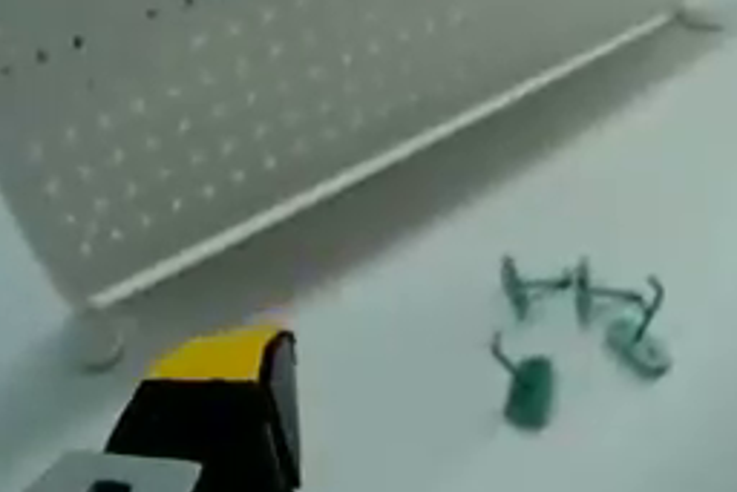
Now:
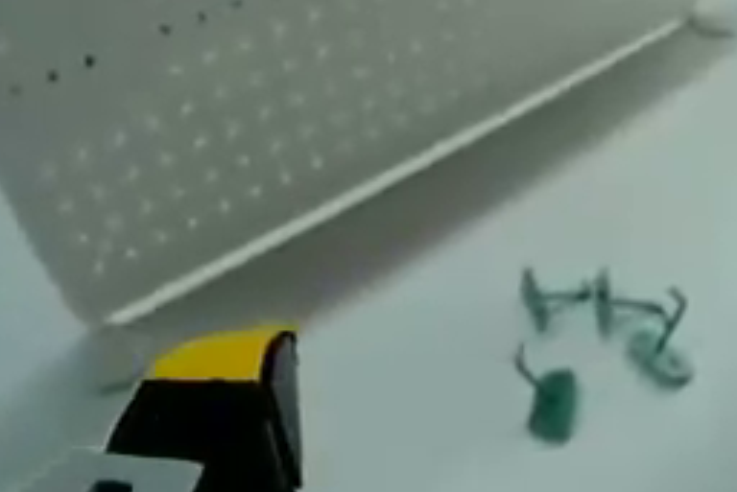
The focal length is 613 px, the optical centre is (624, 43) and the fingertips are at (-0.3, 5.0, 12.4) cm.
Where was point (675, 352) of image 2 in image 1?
[653, 341]
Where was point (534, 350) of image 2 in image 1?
[512, 337]
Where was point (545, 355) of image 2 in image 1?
[522, 342]
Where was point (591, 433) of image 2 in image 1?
[568, 421]
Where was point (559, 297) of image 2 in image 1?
[539, 285]
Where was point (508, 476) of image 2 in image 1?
[487, 468]
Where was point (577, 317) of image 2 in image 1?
[556, 305]
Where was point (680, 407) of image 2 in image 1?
[659, 396]
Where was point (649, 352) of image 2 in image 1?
[627, 341]
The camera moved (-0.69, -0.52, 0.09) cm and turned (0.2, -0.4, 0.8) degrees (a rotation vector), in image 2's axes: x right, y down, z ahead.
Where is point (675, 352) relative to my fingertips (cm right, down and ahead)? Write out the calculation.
Match in image 1: (653, 341)
Lens distortion: too large to triangulate
Depth by eye ≈ 31.8 cm
Right of the camera ≈ 2.9 cm
Down from the camera ≈ 17.7 cm
Offset = (right, down, depth) − fingertips = (2.9, 17.7, 31.8) − (-0.3, 5.0, 12.4) = (3.2, 12.7, 19.4) cm
Between the fingers? no
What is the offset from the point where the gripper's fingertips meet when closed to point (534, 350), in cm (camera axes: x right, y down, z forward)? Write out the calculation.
Match in image 1: (512, 337)
Lens distortion: too large to triangulate
Depth by eye ≈ 31.8 cm
Right of the camera ≈ -5.1 cm
Down from the camera ≈ 17.6 cm
Offset = (right, down, depth) − fingertips = (-5.1, 17.6, 31.8) − (-0.3, 5.0, 12.4) = (-4.8, 12.6, 19.4) cm
Between the fingers? no
